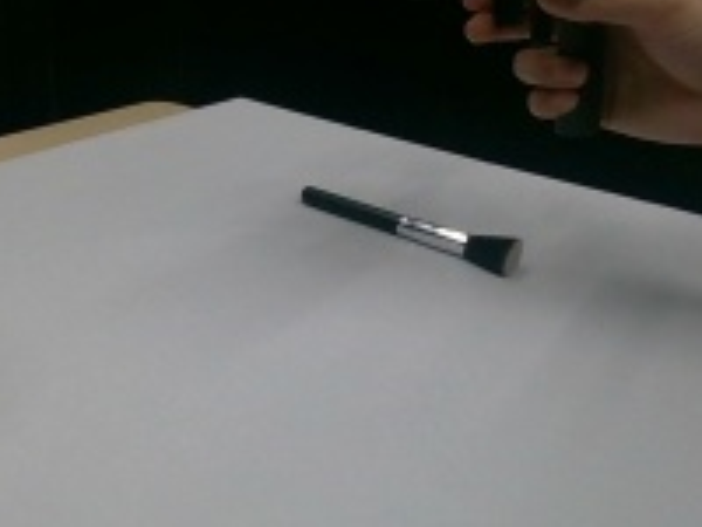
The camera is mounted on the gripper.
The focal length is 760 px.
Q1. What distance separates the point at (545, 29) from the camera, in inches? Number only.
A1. 16.8

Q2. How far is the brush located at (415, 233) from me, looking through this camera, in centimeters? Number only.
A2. 47.9

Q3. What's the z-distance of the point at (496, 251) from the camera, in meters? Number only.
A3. 0.451

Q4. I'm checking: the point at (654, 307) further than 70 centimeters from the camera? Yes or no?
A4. No

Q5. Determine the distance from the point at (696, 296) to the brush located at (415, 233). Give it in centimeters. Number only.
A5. 16.8

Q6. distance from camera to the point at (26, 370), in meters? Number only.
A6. 0.302

